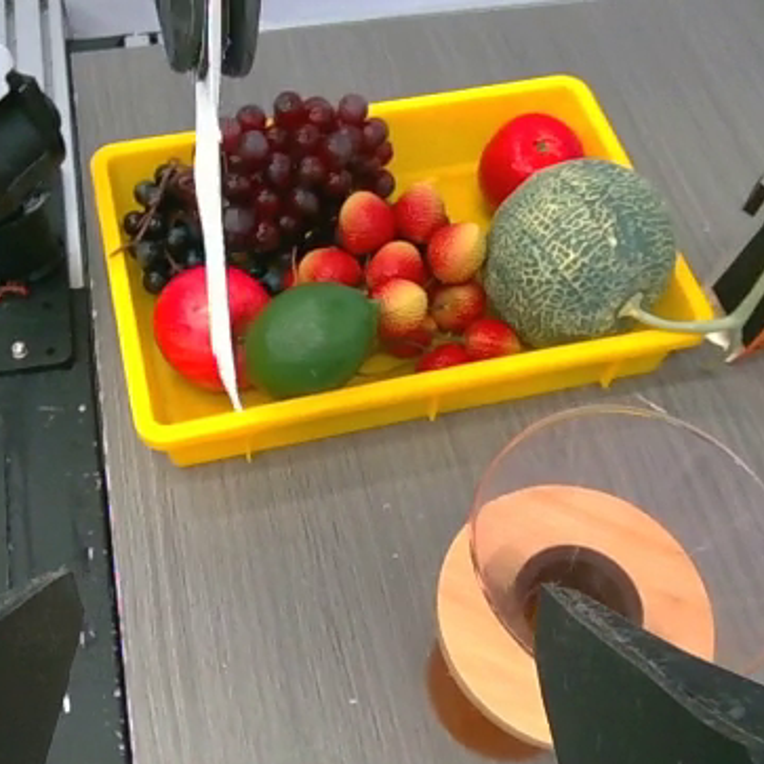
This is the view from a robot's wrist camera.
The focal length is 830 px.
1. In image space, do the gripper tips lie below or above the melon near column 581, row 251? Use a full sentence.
The gripper tips appear below the melon near column 581, row 251 in the image.
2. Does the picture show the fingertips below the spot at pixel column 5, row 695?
No.
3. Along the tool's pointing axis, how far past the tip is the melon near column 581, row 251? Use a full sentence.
In the pointing direction, the distance still to close between the jaws and the melon near column 581, row 251 is 340 millimetres.
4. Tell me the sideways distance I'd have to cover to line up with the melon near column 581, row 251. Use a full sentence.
Laterally, the melon near column 581, row 251 lies away from the gripper tips by 156 millimetres right.
